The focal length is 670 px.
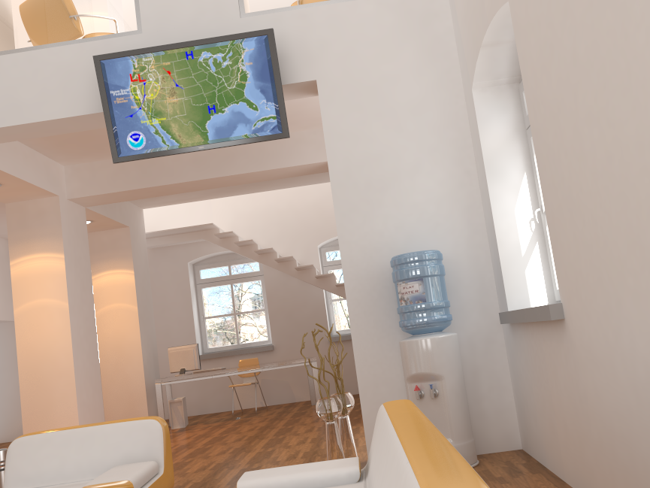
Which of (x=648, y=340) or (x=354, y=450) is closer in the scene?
(x=648, y=340)

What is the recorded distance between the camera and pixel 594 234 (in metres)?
2.74

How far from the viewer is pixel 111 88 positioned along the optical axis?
16.9 ft

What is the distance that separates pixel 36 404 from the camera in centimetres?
735

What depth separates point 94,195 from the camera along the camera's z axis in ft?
25.8

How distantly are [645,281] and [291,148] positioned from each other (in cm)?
578

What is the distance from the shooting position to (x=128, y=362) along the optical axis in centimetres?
959

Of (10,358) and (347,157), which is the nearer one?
(347,157)

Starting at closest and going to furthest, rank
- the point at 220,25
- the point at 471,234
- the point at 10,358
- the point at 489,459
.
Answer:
the point at 489,459, the point at 471,234, the point at 220,25, the point at 10,358

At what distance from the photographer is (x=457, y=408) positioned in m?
4.44

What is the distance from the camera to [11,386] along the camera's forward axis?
1125 cm

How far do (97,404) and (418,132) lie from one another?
5124mm

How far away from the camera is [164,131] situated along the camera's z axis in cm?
519

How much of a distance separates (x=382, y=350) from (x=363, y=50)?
2.34 metres

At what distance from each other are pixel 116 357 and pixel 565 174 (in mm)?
8003

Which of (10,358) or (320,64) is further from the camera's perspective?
(10,358)

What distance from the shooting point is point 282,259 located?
413 inches

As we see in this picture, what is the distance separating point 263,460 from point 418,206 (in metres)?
2.64

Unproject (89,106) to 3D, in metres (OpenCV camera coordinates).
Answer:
(-1.88, -1.09, 5.37)

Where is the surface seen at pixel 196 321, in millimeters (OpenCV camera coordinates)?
(-2253, 1359, 11700)

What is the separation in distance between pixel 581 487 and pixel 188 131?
3654mm

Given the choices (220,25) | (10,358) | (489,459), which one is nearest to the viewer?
(489,459)

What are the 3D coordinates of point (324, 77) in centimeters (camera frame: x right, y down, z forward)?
(-1, -131, 527)
